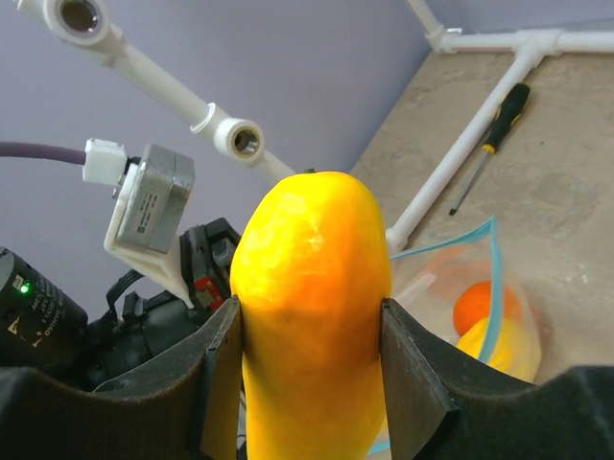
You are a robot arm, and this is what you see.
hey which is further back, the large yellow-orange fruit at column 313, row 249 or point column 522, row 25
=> The more distant is point column 522, row 25.
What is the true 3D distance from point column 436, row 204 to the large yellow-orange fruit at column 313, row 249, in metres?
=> Looks like 0.478 metres.
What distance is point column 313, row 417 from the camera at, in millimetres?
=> About 138 millimetres from the camera.
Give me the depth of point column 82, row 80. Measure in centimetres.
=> The camera is 52.5 centimetres from point column 82, row 80.
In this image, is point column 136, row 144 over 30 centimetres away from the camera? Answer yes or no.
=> Yes.
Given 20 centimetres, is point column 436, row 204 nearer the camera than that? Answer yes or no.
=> No.
